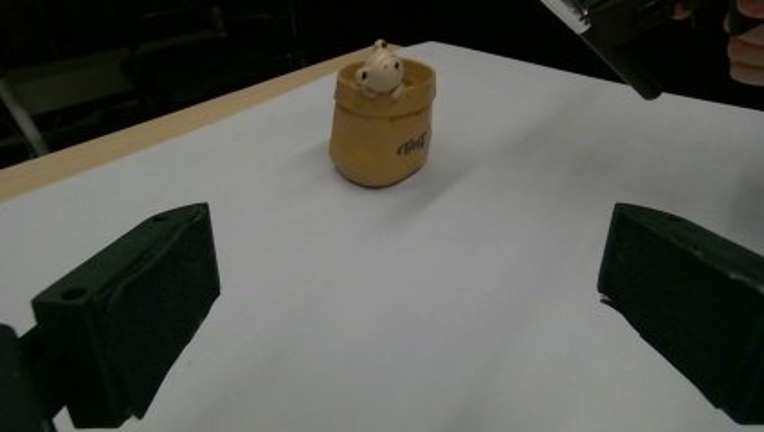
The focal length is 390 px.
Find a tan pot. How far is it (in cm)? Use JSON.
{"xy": [381, 126], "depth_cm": 27.7}
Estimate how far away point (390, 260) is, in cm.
25.2
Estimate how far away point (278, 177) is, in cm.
32.1
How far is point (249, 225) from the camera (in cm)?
27.4
